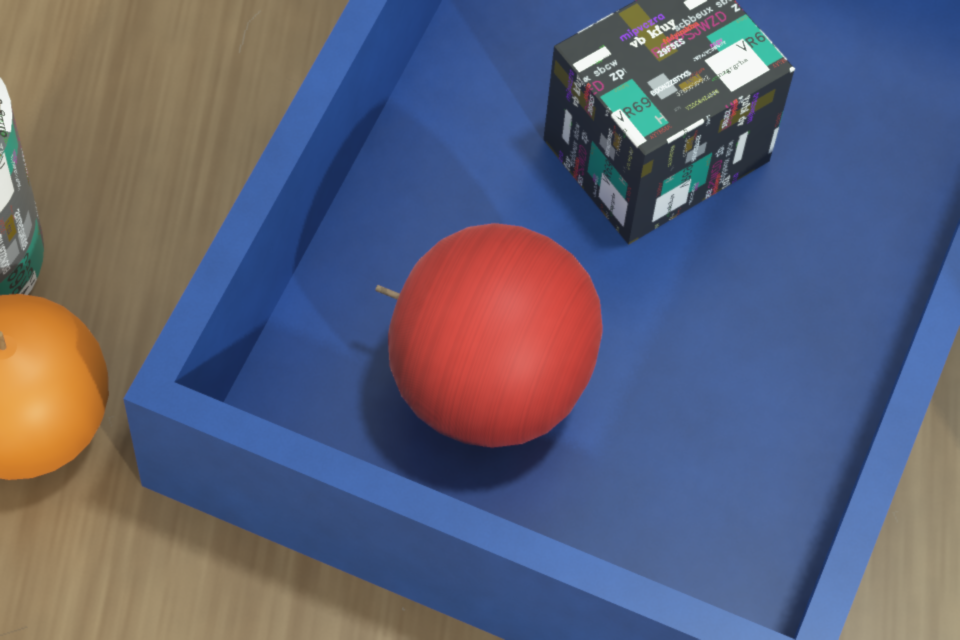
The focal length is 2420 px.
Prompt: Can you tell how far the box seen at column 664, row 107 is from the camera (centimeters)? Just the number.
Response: 91.6

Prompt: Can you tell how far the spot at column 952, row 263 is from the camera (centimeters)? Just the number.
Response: 88.5

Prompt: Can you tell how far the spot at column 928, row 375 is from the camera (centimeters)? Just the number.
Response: 86.3

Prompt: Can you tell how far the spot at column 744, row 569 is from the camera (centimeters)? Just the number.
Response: 90.3

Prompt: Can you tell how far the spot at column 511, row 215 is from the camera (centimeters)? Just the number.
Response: 97.2

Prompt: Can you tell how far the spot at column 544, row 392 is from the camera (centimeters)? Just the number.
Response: 86.8

